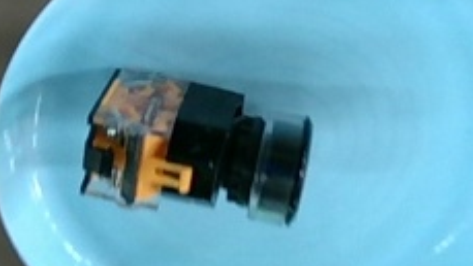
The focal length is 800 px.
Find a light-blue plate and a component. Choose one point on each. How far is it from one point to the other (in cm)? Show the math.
Light-blue plate: pixel (329, 13), depth ~ 26.0 cm
Component: pixel (170, 137), depth ~ 23.5 cm
Gap in the image plane ~ 6.1 cm
Depth gap = 26.0 - 23.5 = 2.5 cm
Distance = sqrt(gap in the image plane**2 + depth gap**2) = sqrt(6.1**2 + 2.5**2) = 6.6 cm
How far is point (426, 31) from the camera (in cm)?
26.4
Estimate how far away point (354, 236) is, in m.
0.298
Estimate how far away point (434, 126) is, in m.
0.280
